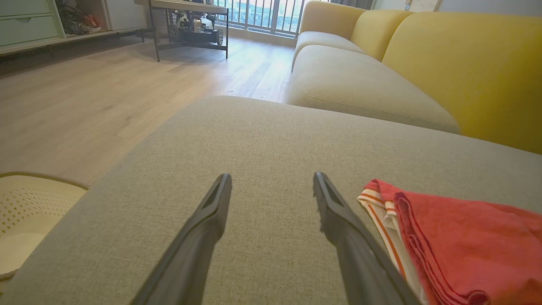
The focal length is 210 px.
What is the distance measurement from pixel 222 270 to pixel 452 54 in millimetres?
1089

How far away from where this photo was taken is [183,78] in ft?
5.037

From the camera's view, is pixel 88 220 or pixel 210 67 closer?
pixel 88 220

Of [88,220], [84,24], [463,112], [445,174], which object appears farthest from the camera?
[84,24]

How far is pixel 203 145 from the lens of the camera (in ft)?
1.024

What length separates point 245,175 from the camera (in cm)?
26.3

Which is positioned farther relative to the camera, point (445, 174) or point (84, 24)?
point (84, 24)

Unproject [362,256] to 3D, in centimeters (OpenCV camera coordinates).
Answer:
(2.7, 3.3, 6.0)

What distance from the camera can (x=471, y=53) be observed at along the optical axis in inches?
27.37

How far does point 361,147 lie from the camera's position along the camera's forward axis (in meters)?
0.339

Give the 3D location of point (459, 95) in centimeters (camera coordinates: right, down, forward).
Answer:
(67.6, -18.2, 71.3)

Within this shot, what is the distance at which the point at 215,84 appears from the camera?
1.517 metres

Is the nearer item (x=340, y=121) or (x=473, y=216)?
(x=473, y=216)

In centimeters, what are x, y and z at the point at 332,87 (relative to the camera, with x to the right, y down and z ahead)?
(21.7, -20.3, 71.8)

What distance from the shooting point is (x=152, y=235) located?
19.6 centimetres

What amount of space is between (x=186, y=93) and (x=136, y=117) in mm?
372

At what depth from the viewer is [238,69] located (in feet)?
6.174

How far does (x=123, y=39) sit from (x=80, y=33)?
68.6cm

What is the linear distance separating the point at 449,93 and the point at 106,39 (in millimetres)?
2977

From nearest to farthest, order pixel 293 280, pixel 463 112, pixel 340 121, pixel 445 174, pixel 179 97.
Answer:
1. pixel 293 280
2. pixel 445 174
3. pixel 340 121
4. pixel 463 112
5. pixel 179 97

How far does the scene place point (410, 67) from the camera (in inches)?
41.69

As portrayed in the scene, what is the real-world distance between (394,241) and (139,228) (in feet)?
0.839

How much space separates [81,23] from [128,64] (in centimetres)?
56.3
